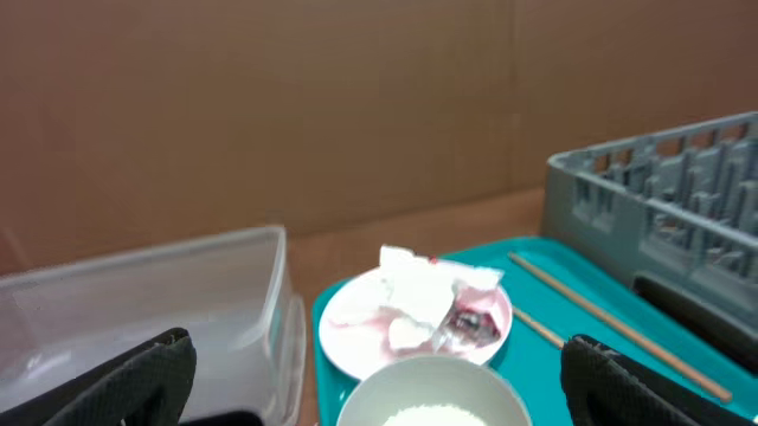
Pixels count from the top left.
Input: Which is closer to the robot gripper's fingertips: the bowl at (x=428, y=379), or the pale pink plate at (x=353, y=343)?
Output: bowl
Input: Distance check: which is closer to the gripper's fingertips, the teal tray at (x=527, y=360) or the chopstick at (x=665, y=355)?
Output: teal tray
